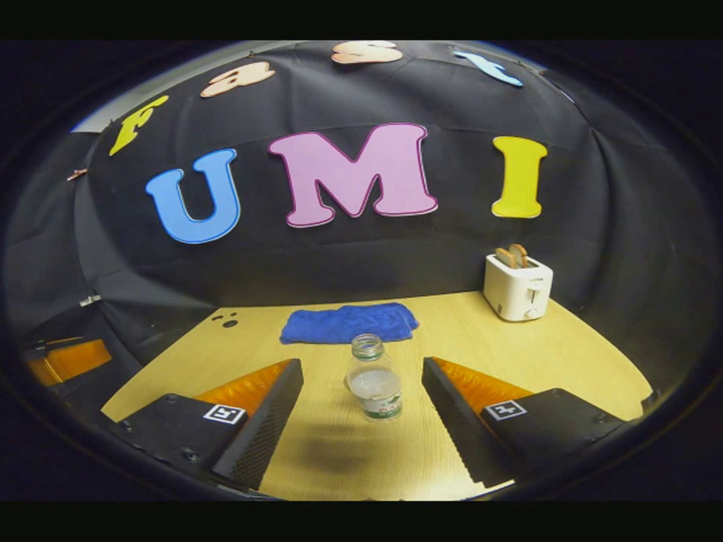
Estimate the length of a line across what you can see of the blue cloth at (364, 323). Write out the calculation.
True span ≈ 37.2 cm
Edges: (283, 329), (415, 320)
Span in the image = √((415 - 283)² + (329 - 320)²) = 132 px
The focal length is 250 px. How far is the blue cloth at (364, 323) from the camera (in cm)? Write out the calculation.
Depth = focal length × true span / span in the image = 250 × 37.2 / 132 = 70.5 cm
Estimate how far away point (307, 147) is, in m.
0.52
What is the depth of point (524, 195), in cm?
53.7
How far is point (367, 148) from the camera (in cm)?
52.0
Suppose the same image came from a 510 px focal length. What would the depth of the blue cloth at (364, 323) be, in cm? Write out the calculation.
Depth = focal length × true span / span in the image = 510 × 37.2 / 132 = 143.7 cm
